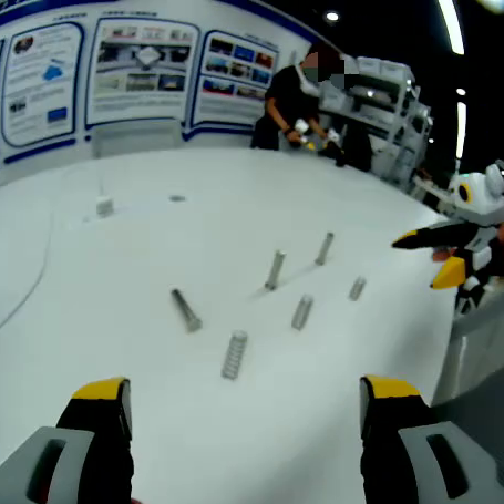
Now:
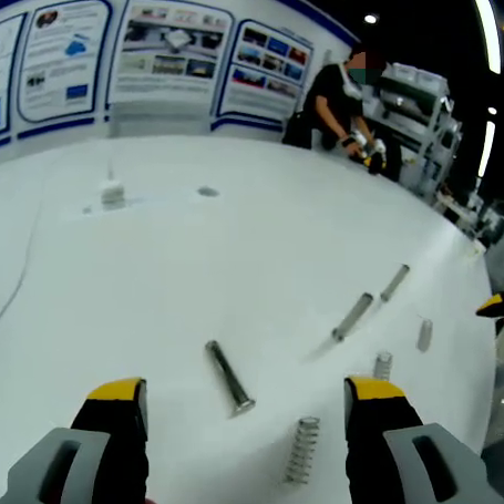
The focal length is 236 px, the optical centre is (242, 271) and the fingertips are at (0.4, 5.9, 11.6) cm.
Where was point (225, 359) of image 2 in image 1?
[183, 298]
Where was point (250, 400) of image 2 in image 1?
[197, 318]
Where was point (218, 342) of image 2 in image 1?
[179, 290]
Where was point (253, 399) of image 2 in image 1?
[199, 318]
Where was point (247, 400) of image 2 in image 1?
[195, 318]
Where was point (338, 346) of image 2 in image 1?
[271, 293]
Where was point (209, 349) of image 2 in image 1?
[172, 293]
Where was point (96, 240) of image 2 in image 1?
[96, 239]
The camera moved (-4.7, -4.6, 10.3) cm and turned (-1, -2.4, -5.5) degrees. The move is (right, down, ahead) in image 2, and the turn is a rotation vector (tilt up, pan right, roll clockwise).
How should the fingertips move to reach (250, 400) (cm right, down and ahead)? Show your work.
Same point in image 1: (197, 318)
Lens distortion: too large to triangulate
Depth ~ 14.6 cm
Right of the camera ~ 0.6 cm
Down from the camera ~ 9.0 cm
Offset = (right, down, depth) - fingertips = (0.6, 9.0, 14.6) - (0.4, 5.9, 11.6) = (0.2, 3.1, 3.0) cm
Between the fingers? no
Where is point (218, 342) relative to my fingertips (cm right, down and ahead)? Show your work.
Same point in image 1: (179, 290)
Lens distortion: small
Without the rotation = (179, 290) rotated by (1, 2.4, 5.5) degrees = (188, 280)
Shift in y = 280 - 342 = -62 px
Pixels from centre = 280 - 271 = 9 px
Depth = (focal length * move down - pixels from centre * move ahead) / shift = (236 * (-4.6) - 9 * 10.3) / (-62) = (-1085.6 - 92.7) / (-62) = -1178.3 / (-62) = 19.0 cm
Right of the camera ~ -1.9 cm
Down from the camera ~ 6.0 cm
Offset = (right, down, depth) - fingertips = (-1.9, 6.0, 19.0) - (0.4, 5.9, 11.6) = (-2.3, 0.1, 7.4) cm
Between the fingers? no
